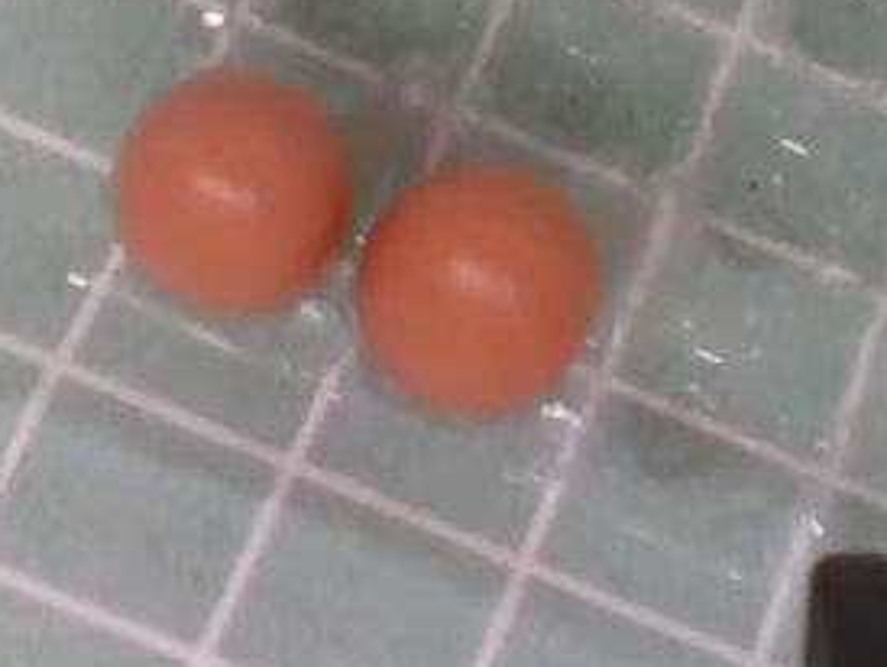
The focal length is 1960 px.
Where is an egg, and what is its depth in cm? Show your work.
Pixel: (234, 186)
Endpoints: (233, 69), (233, 309)
Span in the image = 309 − 69 = 240 px
Actual span ≈ 4.2 cm
Distance = focal length × actual span ÷ span in the image = 1960 × 4.2 ÷ 240 = 34.3 cm
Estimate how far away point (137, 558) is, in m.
0.36
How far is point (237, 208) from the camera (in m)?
0.33
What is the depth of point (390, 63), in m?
0.40
